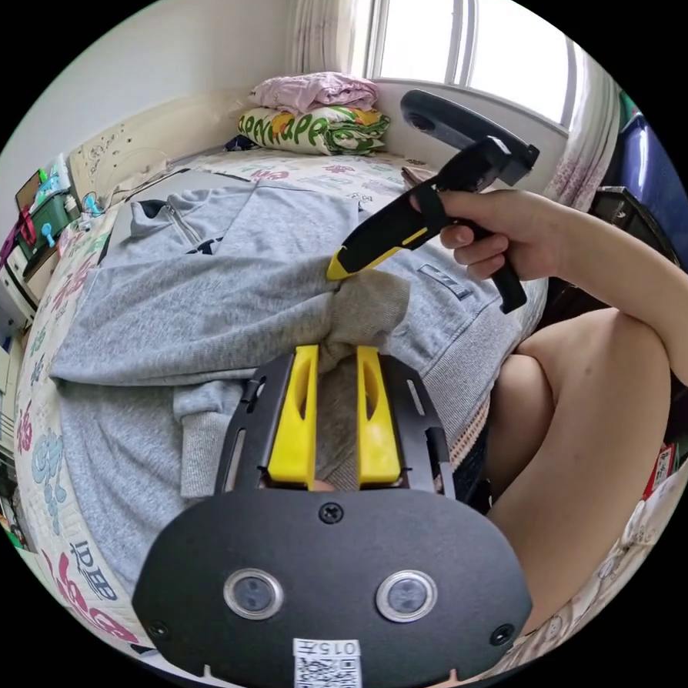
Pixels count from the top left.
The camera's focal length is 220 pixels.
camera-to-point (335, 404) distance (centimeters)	19.7
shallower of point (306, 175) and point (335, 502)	point (335, 502)
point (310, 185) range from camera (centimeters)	58.5
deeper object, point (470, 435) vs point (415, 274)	point (415, 274)
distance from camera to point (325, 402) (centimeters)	19.7
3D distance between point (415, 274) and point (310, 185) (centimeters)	53.8
